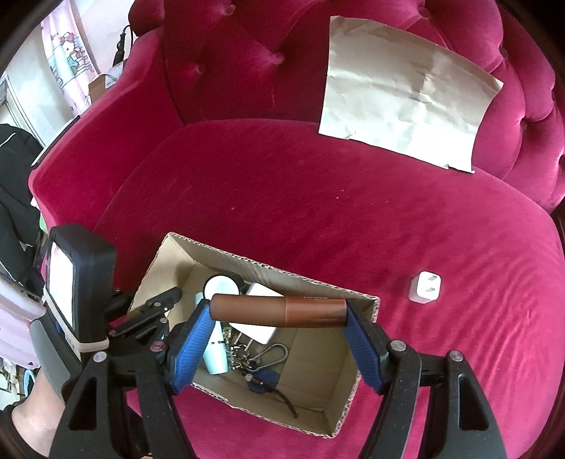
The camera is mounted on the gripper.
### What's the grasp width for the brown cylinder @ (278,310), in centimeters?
1.5 cm

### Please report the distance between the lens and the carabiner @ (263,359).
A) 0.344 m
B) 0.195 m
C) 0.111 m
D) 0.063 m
B

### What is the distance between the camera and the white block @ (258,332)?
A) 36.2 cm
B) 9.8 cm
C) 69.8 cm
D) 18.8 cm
D

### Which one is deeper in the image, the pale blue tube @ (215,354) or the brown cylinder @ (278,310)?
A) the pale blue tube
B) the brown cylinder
A

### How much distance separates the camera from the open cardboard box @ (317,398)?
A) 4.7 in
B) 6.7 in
B

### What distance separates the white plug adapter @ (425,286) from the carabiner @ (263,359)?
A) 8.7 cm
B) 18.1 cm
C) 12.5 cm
B

